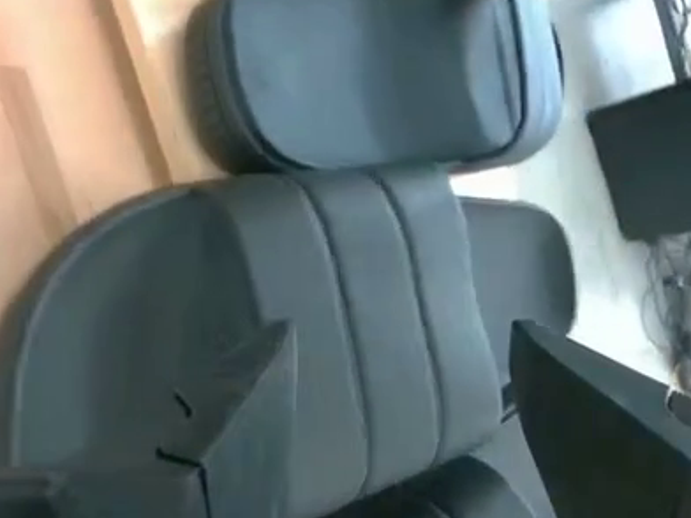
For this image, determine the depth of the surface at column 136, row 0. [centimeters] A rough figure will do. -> ~19 centimeters
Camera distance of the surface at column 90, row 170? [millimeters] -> ~221 millimeters
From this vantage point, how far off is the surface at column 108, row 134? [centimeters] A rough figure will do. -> ~23 centimeters
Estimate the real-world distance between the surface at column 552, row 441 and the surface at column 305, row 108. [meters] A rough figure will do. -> ~0.14 meters
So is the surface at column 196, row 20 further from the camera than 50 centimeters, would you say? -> no
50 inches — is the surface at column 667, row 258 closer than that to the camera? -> no
